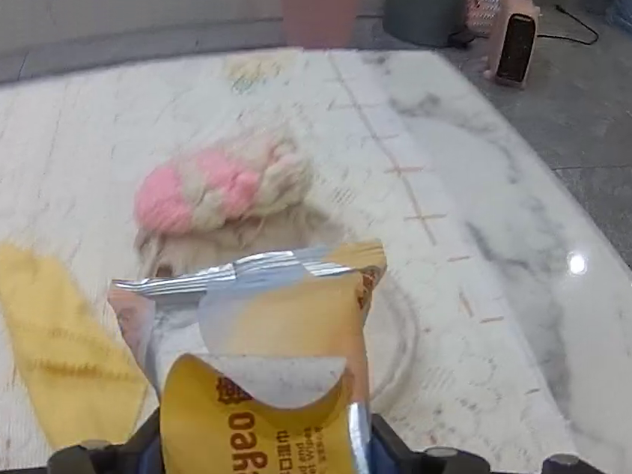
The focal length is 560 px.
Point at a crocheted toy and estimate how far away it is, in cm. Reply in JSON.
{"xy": [251, 176], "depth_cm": 26.2}
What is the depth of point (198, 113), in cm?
40.6
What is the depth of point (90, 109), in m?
0.414
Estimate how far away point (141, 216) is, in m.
0.278
